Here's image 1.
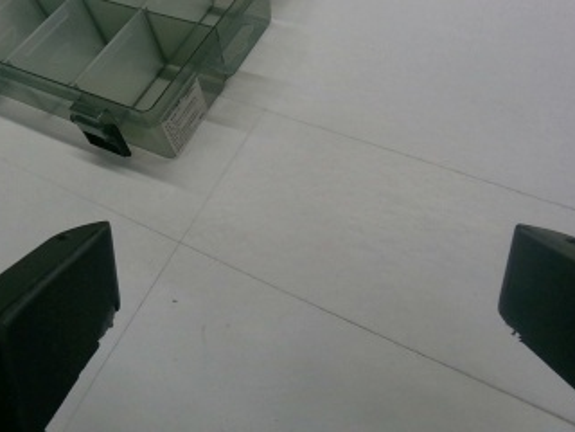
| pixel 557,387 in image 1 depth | 6.2 in. |
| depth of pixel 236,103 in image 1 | 9.2 in. |
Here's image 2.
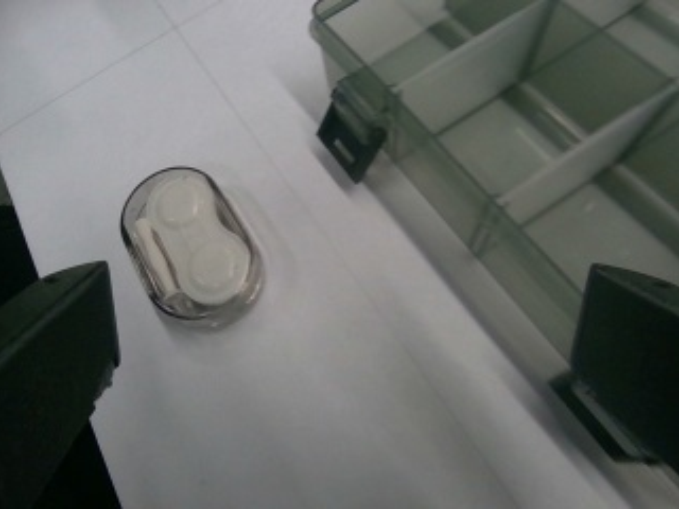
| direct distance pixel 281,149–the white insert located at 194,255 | 2.4 in. |
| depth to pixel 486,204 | 5.2 in. |
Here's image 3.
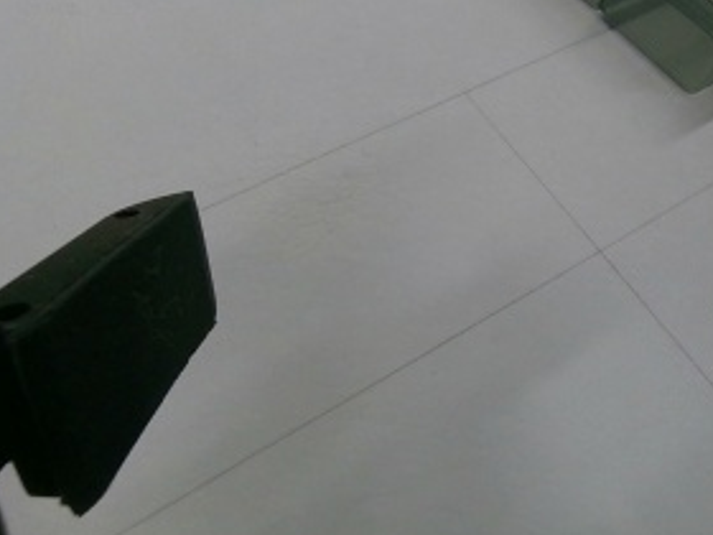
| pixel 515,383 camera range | 7.0 in. |
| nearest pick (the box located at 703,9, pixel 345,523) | Pixel 345,523. |
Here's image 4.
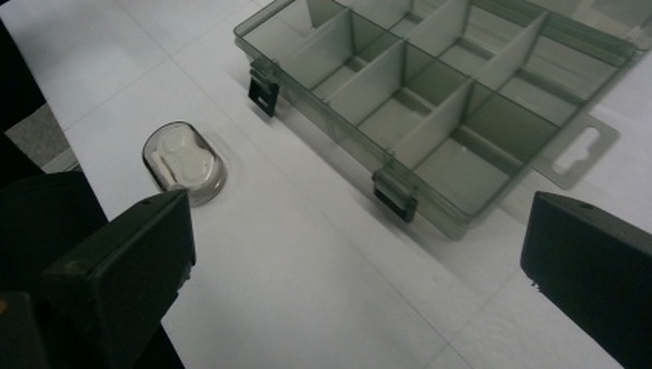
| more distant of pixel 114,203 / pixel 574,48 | Pixel 114,203. |
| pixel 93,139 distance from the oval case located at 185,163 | 4.3 in. |
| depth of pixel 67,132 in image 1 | 9.1 in. |
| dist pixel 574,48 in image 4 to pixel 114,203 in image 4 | 12.0 in. |
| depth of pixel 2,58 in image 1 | 9.5 in. |
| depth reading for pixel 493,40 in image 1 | 9.6 in. |
